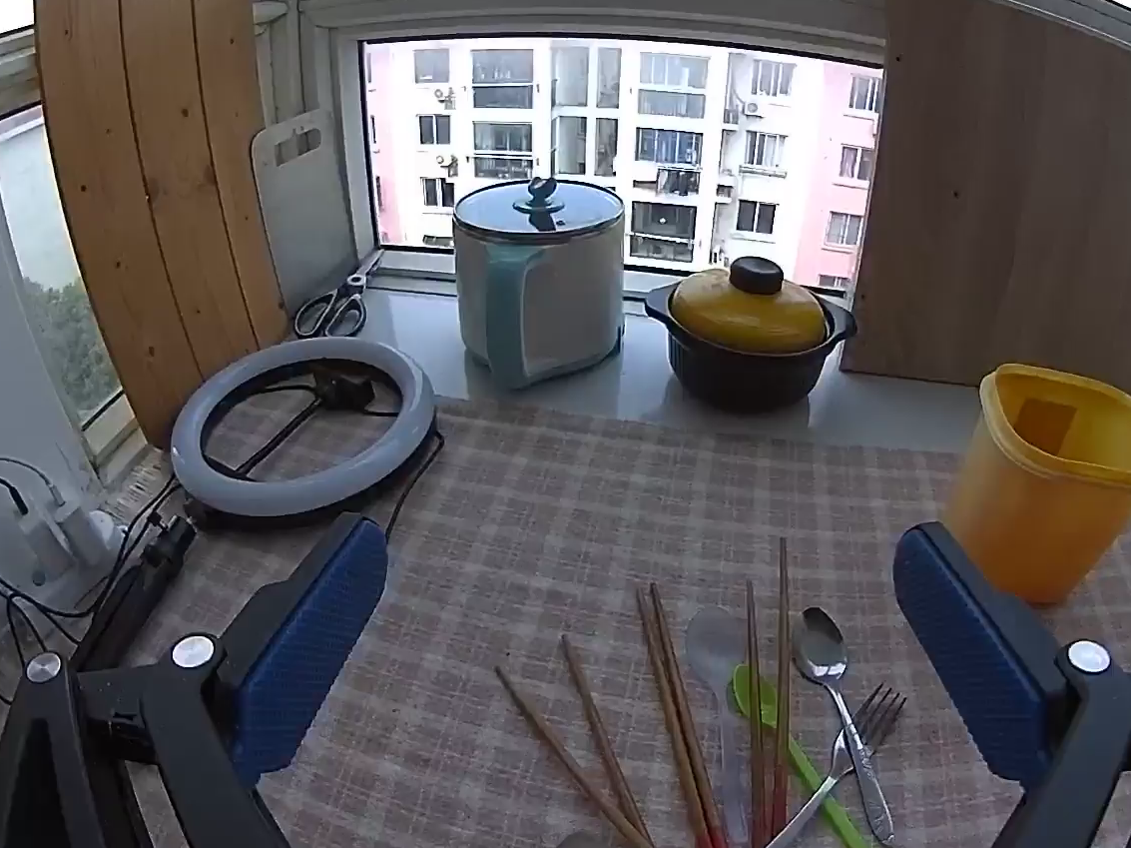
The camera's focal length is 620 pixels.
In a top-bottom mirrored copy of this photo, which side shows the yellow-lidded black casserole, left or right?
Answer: Right
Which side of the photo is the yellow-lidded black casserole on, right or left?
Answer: Right
